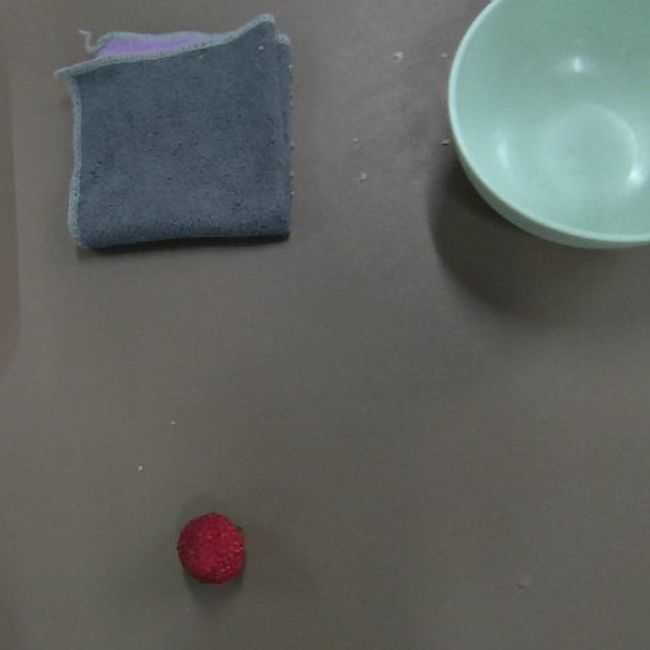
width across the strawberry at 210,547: 3.1 cm
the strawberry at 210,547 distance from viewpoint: 28.4 cm
